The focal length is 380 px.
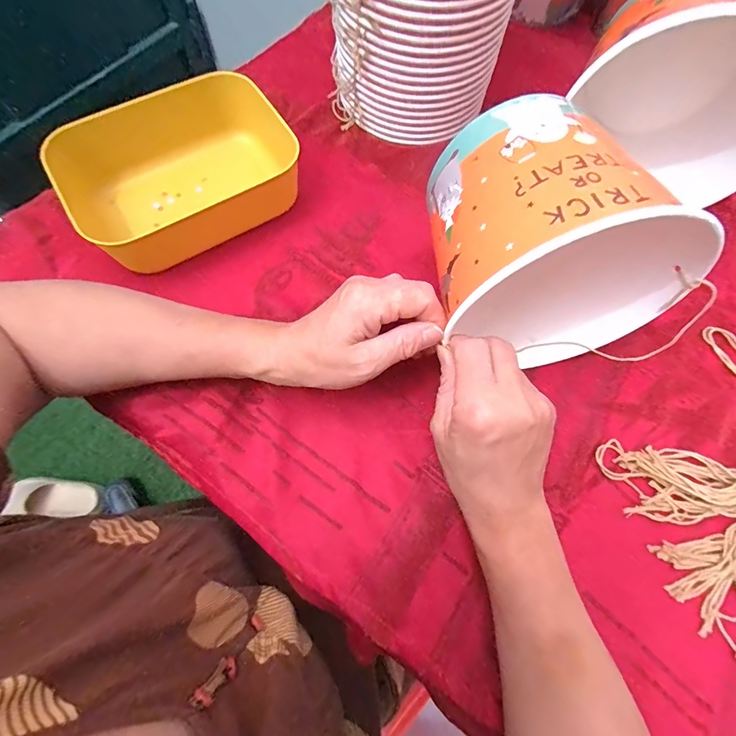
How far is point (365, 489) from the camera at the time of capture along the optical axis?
28.6cm

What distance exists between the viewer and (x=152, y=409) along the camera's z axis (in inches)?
11.80

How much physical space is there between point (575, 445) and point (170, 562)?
307 mm

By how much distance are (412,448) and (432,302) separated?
12.0 cm

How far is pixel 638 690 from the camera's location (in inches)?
9.95

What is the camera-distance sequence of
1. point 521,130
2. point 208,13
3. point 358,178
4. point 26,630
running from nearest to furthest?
point 26,630 → point 521,130 → point 358,178 → point 208,13

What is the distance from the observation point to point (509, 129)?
0.24m

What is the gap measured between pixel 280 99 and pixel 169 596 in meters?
0.48

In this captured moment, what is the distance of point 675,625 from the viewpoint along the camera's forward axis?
0.26 metres

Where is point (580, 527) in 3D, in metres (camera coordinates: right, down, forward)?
(0.161, 0.120, 0.283)

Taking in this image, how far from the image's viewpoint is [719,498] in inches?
11.07

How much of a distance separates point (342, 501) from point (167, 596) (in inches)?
4.76

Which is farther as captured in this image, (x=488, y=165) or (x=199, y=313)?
(x=199, y=313)

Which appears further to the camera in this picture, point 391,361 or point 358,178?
point 358,178

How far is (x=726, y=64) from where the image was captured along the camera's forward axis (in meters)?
0.34

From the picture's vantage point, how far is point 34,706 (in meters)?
0.15

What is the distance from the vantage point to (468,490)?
235mm

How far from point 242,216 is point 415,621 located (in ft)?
1.16

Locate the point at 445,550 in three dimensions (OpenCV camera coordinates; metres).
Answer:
(0.056, 0.133, 0.273)

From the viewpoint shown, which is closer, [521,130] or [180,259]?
[521,130]

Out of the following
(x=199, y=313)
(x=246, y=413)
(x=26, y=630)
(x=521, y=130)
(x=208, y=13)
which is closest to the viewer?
(x=26, y=630)

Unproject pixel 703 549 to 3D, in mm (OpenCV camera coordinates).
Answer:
(250, 135, 279)

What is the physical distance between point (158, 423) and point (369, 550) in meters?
0.19
